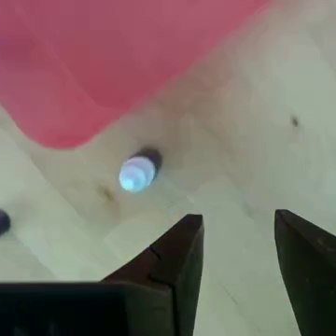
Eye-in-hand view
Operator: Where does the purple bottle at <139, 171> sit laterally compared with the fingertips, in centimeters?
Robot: 4.8 cm left, roughly.
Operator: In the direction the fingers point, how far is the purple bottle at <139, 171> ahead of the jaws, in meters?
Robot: It's 0.053 m.
